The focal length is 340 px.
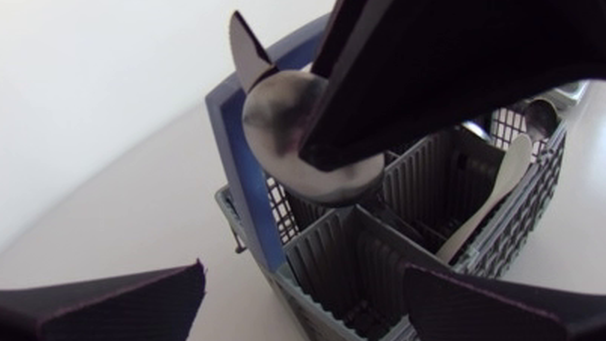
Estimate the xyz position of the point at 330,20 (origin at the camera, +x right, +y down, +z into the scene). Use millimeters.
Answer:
(9, -48, 101)

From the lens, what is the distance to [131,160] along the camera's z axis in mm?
560

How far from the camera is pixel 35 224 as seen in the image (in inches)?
19.32

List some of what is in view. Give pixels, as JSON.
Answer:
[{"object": "spoon", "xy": [498, 195]}]

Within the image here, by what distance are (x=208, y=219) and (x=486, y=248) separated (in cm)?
31.3

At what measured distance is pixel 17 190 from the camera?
46.4 centimetres

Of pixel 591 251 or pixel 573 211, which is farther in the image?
pixel 573 211

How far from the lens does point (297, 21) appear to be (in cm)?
77.6

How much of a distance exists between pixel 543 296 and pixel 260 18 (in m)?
0.765

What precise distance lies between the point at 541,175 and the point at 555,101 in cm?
30.4

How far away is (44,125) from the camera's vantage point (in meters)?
0.476

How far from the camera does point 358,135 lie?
7.7 cm

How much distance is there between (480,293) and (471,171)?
0.622 ft

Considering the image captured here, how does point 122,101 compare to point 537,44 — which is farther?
point 122,101

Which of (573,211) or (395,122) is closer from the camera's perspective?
(395,122)

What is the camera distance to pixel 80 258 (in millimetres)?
385

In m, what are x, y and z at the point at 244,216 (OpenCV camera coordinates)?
(-0.025, 0.020, 0.144)

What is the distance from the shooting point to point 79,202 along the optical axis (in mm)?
500
